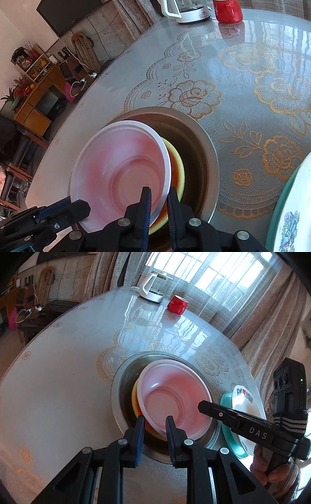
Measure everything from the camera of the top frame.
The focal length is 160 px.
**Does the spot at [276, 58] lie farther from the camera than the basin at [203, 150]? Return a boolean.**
True

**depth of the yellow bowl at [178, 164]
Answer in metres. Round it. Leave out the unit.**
0.13

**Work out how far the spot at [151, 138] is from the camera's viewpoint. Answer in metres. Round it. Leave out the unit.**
0.14

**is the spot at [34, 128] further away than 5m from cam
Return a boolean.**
False

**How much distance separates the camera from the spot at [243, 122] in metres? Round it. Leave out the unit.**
0.18

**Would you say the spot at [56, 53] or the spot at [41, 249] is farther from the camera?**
spot at [56, 53]

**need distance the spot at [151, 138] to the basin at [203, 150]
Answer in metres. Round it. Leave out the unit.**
0.05

